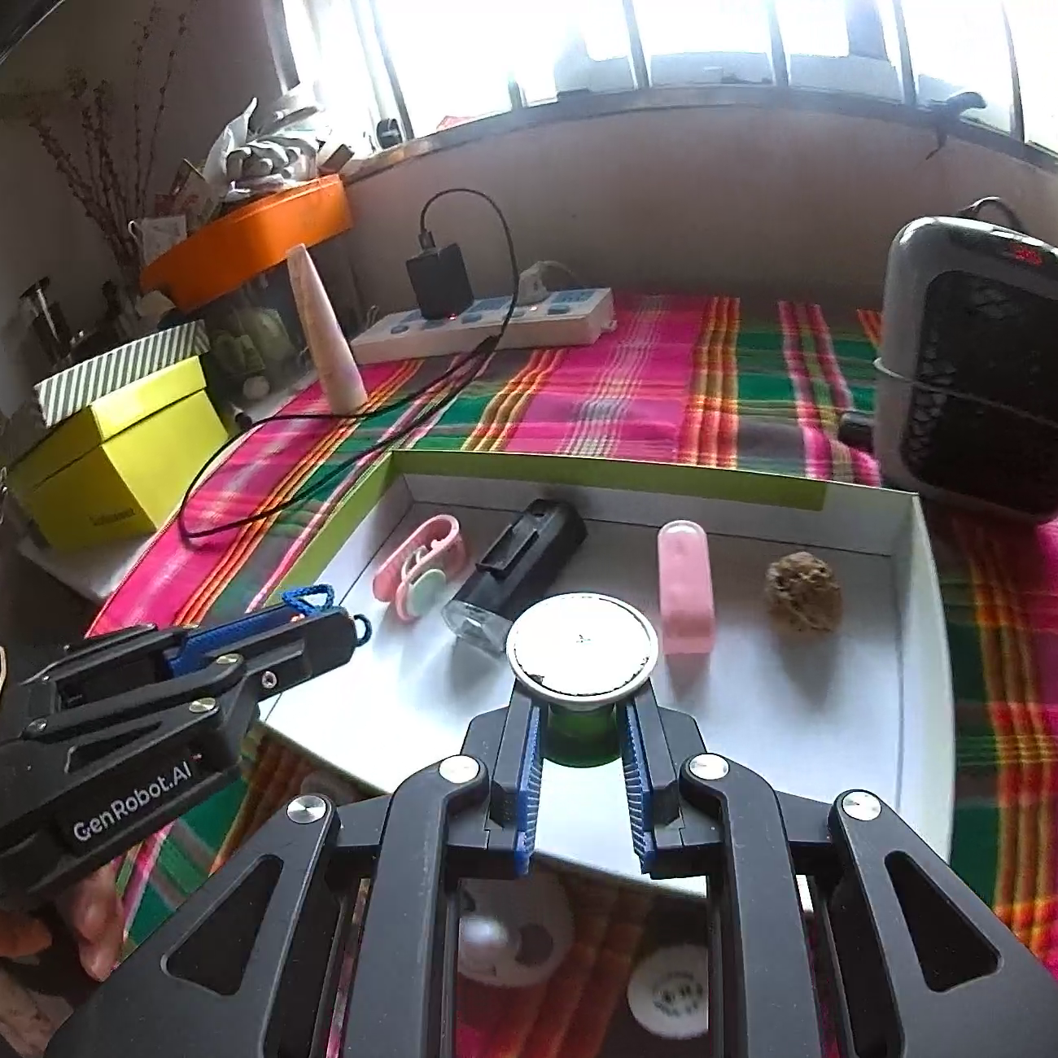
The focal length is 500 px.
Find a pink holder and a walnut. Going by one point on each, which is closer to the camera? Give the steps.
Pink holder: pixel (681, 541), depth ~ 17.4 cm
Walnut: pixel (803, 592), depth ~ 15.1 cm
Compare the depths: 15.1 < 17.4
Closer: walnut
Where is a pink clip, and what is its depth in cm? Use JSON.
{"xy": [427, 560], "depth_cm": 20.1}
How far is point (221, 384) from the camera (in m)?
0.461
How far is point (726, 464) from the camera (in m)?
0.242
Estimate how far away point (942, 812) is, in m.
0.084
